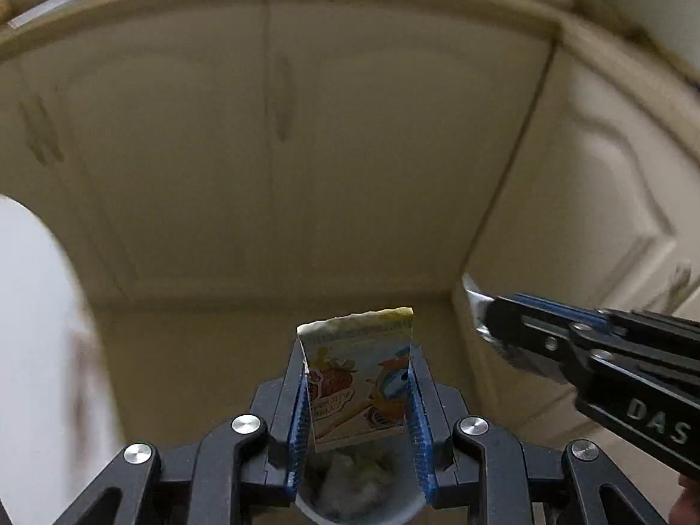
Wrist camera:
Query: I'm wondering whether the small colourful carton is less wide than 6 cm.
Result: yes
